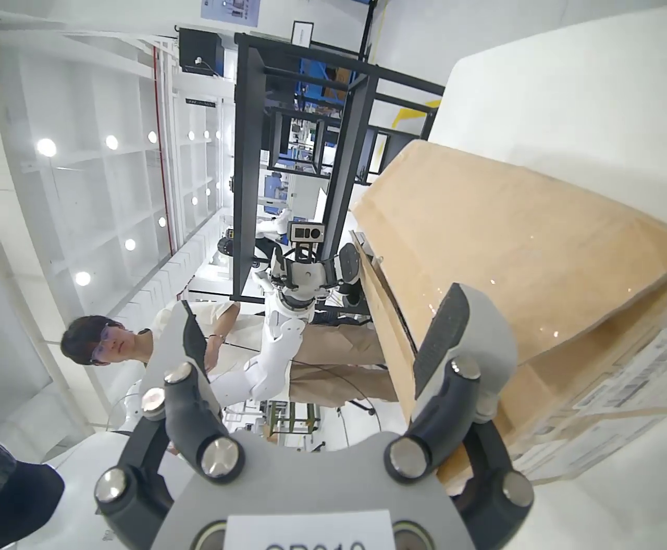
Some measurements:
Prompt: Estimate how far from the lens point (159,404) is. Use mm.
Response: 74 mm or so.

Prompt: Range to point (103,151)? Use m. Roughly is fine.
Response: About 3.30 m from the camera.

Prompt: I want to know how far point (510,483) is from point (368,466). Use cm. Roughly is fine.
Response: Roughly 4 cm in a straight line.

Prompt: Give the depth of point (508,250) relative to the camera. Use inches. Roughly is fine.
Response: Depth: 6 in.

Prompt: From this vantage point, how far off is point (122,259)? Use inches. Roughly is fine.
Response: Depth: 155 in.

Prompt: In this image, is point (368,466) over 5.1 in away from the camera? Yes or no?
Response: no

